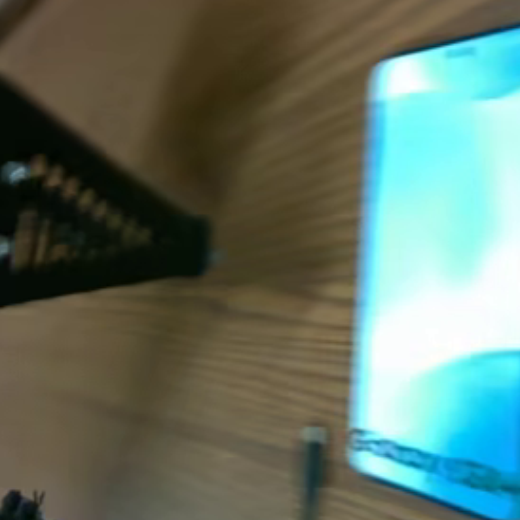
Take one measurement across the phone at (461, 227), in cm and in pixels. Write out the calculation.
Actual size ≈ 15.5 cm
Edges: (445, 502), (473, 37)
Size in the image = √((473 - 445)² + (502 - 37)²) = 466 px
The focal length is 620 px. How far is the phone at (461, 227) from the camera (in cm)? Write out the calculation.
Distance from the camera = focal length · actual size / size in the image = 620 · 15.5 / 466 = 20.6 cm
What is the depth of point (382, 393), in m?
0.227
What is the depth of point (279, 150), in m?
0.274
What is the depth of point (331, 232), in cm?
25.2
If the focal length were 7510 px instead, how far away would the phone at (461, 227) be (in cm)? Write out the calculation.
Distance from the camera = focal length · actual size / size in the image = 7510 · 15.5 / 466 = 249.8 cm
